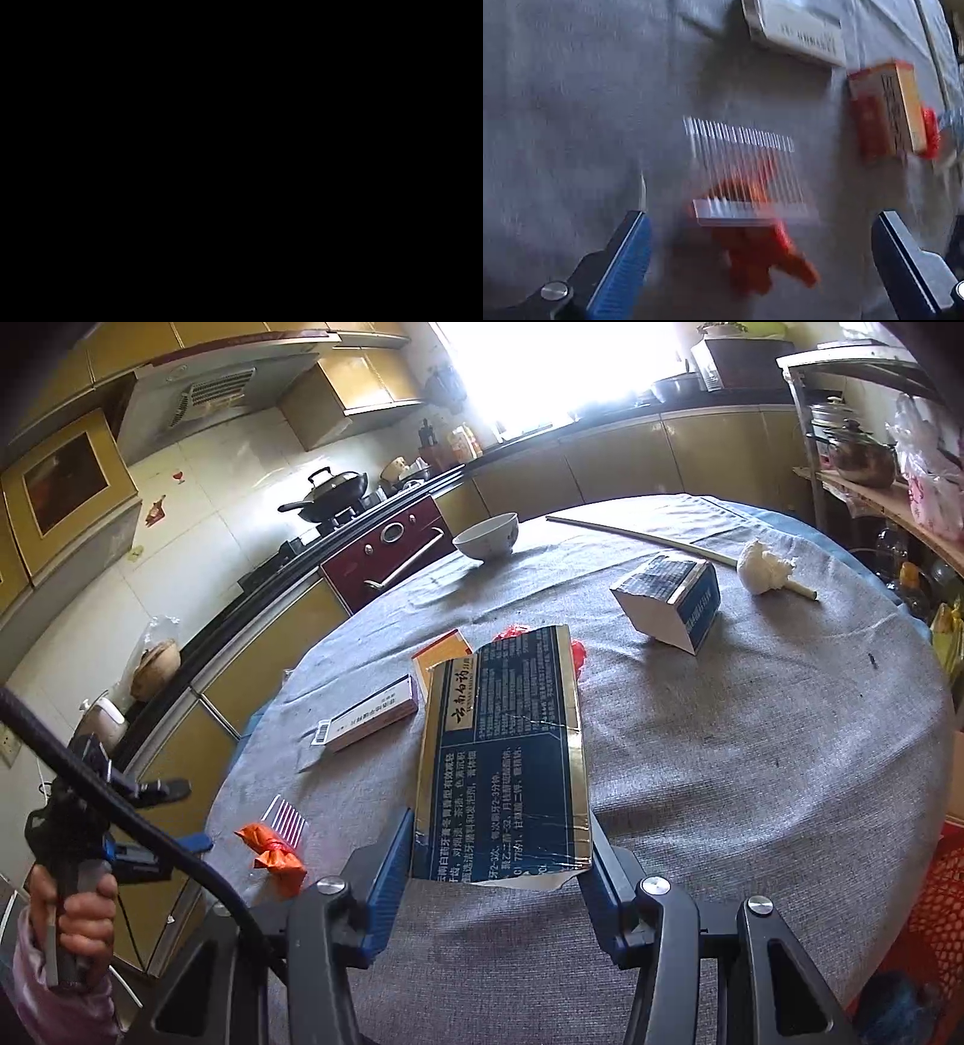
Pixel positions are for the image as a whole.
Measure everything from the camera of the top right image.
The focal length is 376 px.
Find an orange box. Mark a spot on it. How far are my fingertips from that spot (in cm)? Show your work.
Where the fingertips would meet: pixel (757, 216), depth: about 13.1 cm
Orange box: pixel (885, 105), depth: about 29.8 cm
Forward = object depth - fingertip depth = 29.8 - 13.1 = 16.7 cm
Right of the fingertips: about 10.5 cm
Down from the fingertips: about -4.5 cm
Distance = sqrt(forward^2 + right^2 + down^2) = sqrt(16.7^2 + 10.5^2 + (-4.5)^2) = 20.2 cm
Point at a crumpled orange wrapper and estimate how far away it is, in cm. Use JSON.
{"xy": [760, 252], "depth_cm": 17.8}
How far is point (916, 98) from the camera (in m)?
0.317
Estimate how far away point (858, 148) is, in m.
0.320
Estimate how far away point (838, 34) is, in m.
0.313
